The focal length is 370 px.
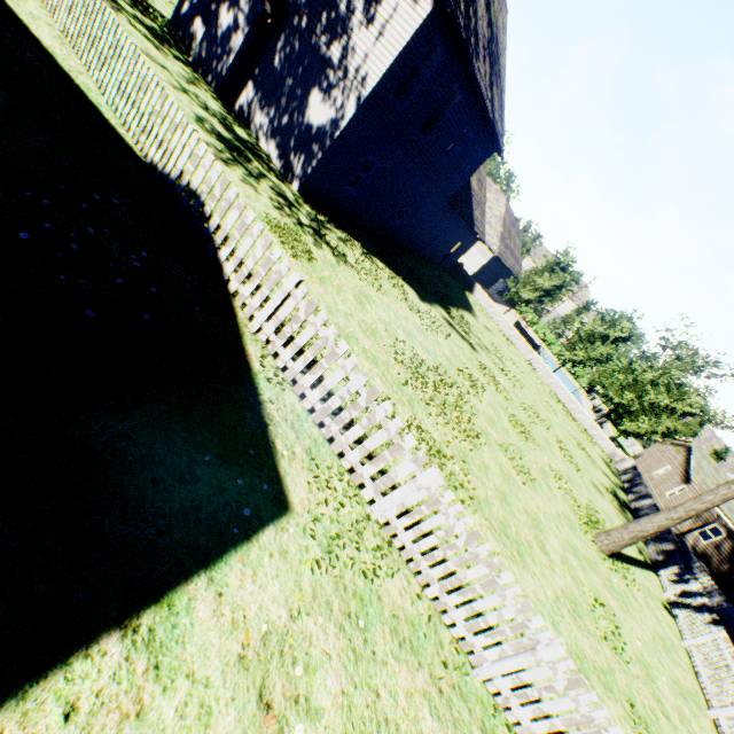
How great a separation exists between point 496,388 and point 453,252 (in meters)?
16.2

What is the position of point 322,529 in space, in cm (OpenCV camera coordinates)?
(-56, 206, 465)

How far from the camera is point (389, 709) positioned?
150 inches

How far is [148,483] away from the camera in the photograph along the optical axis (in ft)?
11.6

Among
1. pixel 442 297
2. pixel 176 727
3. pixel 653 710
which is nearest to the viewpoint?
pixel 176 727

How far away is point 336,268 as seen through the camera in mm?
11164

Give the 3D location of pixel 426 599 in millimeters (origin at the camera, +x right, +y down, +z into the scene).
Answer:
(830, 3265, 5160)

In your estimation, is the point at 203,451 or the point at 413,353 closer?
the point at 203,451

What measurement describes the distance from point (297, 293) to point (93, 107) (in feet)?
19.3

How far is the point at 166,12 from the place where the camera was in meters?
16.6

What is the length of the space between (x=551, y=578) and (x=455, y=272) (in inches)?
1092

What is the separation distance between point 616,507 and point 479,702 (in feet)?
59.0

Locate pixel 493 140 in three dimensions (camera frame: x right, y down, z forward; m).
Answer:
(6.10, -10.90, 17.66)

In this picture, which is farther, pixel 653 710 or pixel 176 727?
pixel 653 710

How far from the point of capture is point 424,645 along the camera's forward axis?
464cm

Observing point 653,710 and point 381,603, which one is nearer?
point 381,603

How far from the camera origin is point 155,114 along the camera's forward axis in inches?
269

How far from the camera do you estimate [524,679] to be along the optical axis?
4.61 meters

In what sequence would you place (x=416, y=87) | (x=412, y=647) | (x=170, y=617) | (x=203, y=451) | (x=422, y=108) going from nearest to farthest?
(x=170, y=617), (x=203, y=451), (x=412, y=647), (x=416, y=87), (x=422, y=108)

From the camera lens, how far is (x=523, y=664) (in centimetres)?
460

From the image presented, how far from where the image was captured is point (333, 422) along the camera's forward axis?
5.60 m

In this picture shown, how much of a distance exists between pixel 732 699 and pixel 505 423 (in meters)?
9.14

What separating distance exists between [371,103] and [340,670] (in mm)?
14322
